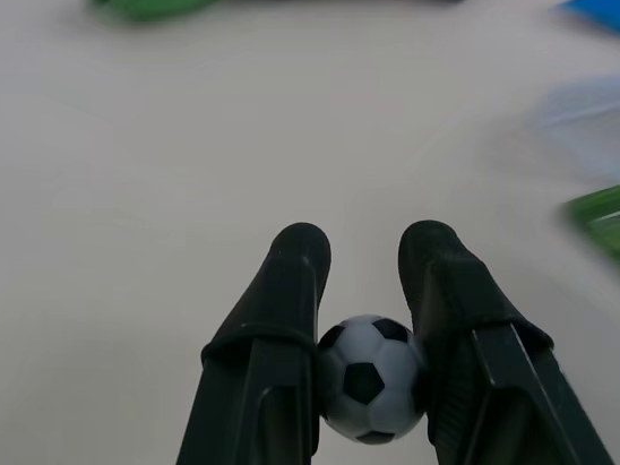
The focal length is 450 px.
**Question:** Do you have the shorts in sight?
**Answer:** No

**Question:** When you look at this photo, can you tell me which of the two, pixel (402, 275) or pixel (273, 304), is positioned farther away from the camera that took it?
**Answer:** Pixel (402, 275)

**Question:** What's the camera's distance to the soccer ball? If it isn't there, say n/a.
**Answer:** 6.9 centimeters

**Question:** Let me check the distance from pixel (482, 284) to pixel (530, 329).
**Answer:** 1.0 centimeters

